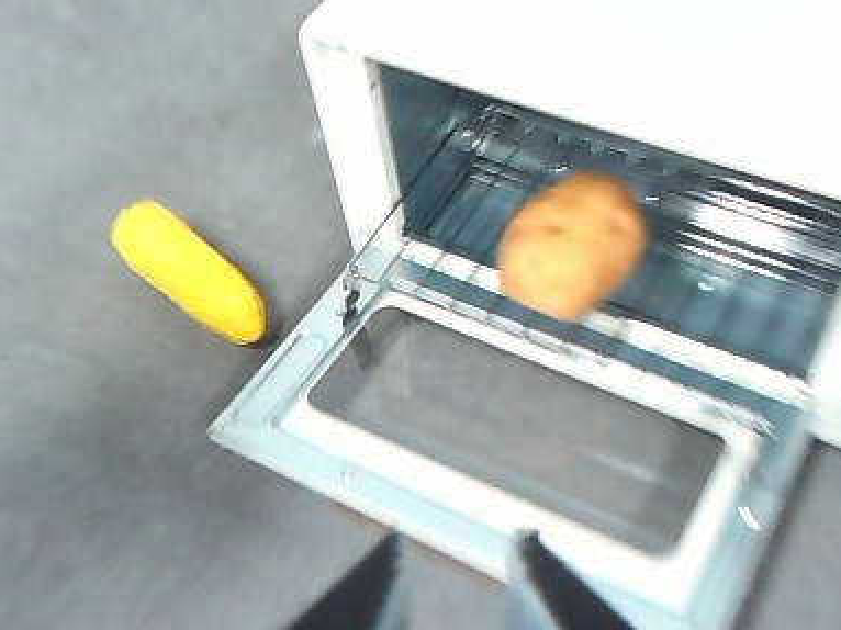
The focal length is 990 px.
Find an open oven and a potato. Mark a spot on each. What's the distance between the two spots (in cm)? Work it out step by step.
Open oven: at (738, 38), depth: about 45.4 cm
Potato: at (572, 244), depth: about 48.2 cm
Difference across the image: about 11.6 cm
Depth difference = 48.2 - 45.4 = 2.8 cm
Distance = sqrt(difference across the image^2 + depth difference^2) = sqrt(11.6^2 + 2.8^2) = 11.9 cm
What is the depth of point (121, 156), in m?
0.730
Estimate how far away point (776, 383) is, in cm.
52.4
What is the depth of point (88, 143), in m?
0.740
